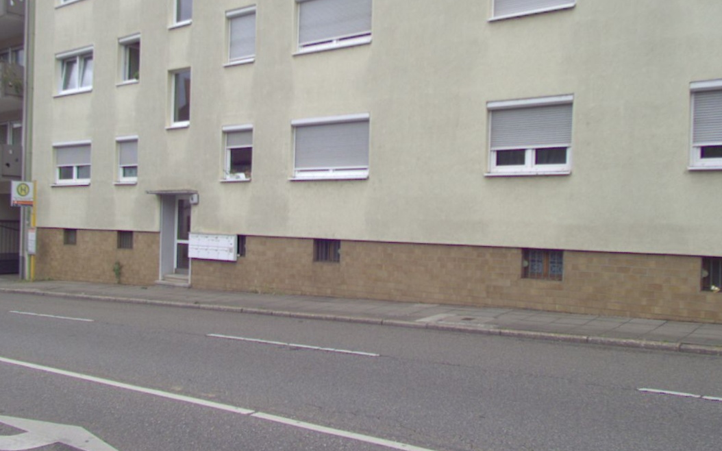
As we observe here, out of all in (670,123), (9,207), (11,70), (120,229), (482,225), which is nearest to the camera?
(670,123)

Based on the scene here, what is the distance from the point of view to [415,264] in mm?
14299

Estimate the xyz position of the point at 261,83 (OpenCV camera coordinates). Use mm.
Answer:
(-2466, -3404, 16699)

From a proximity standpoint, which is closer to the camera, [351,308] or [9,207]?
[351,308]

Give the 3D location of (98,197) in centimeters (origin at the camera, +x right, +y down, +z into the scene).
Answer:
(-809, -85, 2037)

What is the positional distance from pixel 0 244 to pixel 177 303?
546 inches

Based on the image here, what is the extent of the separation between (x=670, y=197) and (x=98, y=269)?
15.8 meters

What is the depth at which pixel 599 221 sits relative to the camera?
12276 millimetres

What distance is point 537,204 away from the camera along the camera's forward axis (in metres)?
12.9

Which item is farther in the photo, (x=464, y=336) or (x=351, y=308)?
(x=351, y=308)

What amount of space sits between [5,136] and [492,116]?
20982 mm

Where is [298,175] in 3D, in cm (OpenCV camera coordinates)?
(-151, -116, 1617)

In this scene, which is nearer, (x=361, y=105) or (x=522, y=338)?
(x=522, y=338)

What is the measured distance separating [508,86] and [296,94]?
5.16m

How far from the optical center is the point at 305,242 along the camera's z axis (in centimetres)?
1591

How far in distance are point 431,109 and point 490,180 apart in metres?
1.95

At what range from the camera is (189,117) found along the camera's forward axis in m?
18.1

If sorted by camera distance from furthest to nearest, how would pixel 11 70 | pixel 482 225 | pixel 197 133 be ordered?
1. pixel 11 70
2. pixel 197 133
3. pixel 482 225

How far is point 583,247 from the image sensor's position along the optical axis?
12380mm

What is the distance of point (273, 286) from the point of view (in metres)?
16.5

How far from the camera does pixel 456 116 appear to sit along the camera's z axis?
1376 cm

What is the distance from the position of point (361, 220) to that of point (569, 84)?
16.4 feet

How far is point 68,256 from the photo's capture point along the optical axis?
842 inches
